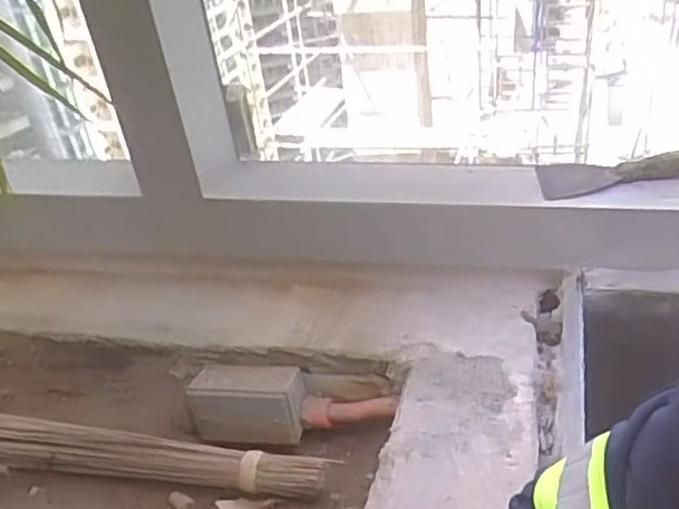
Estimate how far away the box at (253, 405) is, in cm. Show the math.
Edge pixels: (184, 391), (307, 395)
Actual span ≈ 13.6 cm
Span in pixels = √((307 − 184)² + (395 − 391)²) = 123 px
Focal length ≈ 690 px
Distance from the camera = focal length × actual span / span in pixels = 690 × 13.6 / 123 = 76.3 cm
